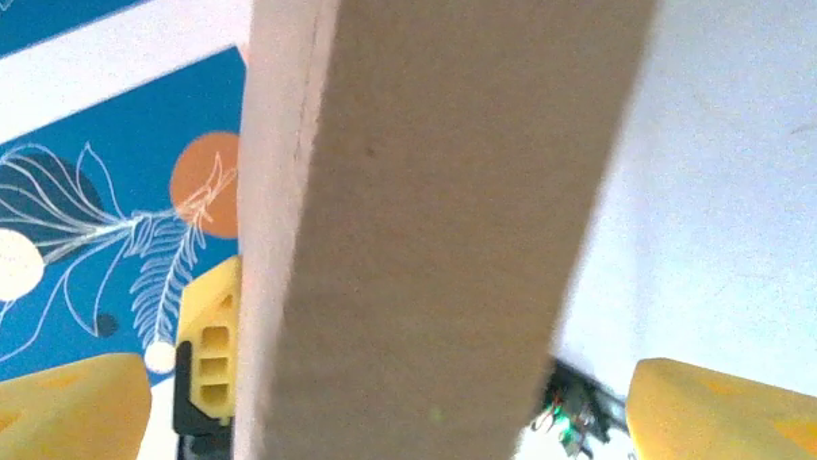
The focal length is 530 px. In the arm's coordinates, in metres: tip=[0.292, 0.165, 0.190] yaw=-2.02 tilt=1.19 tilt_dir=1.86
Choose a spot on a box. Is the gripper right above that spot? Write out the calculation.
Box: pixel (452, 137)
Going straight down, the gripper lands at: (418, 363)
Offset right in the picture ≈ -0.024 m (measured parallel to the ground, though from here the point appears right of the landing spot)
Offset up in the picture ≈ 0.029 m
Picture right, in the arm's axes = (cos(yaw), sin(yaw)) = (cos(-2.02), sin(-2.02)) = (-0.434, -0.901)
Picture up, in the arm's axes = (-sin(yaw), cos(yaw)) = (0.901, -0.434)
Move = offset right × picture right + offset up × picture up = -0.024 × (-0.434, -0.901) + 0.029 × (0.901, -0.434) = (0.037, 0.009) m
Goal = tip + move = (0.292, 0.165) + (0.037, 0.009) = (0.329, 0.174) m
Distance to move = √(0.037² + 0.009²) = 0.038 m
Lined up (within 0.02 m)? 0.038 ≥ 0.02, so no
